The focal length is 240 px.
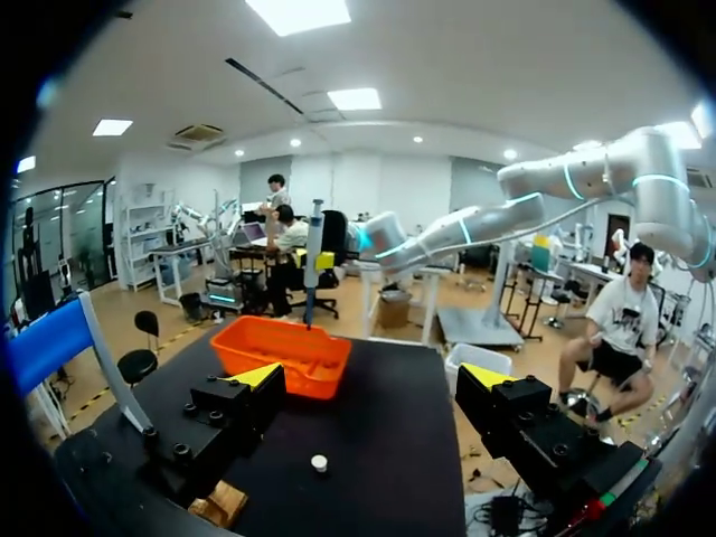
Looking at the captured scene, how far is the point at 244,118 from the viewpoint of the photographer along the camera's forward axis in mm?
2588

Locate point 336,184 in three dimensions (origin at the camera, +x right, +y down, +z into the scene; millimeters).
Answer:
(-754, -2189, 5102)

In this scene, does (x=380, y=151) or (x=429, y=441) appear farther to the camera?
(x=380, y=151)

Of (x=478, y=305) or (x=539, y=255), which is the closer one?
(x=539, y=255)

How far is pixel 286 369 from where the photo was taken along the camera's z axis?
392 mm

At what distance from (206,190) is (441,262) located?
549.7 cm

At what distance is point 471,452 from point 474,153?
4967 mm

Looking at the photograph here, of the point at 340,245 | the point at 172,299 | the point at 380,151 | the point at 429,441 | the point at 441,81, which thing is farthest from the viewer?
the point at 380,151

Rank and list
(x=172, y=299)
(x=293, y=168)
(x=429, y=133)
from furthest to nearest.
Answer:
(x=293, y=168) → (x=429, y=133) → (x=172, y=299)

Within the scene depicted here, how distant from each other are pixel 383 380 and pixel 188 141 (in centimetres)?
486.5

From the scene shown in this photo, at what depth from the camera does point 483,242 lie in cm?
54.0

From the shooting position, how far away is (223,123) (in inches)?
101.69

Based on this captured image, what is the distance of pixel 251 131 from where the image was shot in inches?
125.73

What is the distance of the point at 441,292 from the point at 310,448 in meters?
3.312

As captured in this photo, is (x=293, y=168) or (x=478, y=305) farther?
(x=293, y=168)

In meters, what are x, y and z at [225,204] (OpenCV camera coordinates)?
(-2.060, -1.082, 2.835)

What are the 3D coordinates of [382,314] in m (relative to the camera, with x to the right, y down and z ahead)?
(0.123, 0.338, 2.253)

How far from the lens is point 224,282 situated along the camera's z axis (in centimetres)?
236.4

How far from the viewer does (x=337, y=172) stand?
5000mm

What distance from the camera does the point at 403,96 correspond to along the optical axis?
7.529 feet

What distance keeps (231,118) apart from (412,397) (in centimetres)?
395.6

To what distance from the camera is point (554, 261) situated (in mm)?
3066

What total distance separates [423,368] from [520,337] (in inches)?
77.66
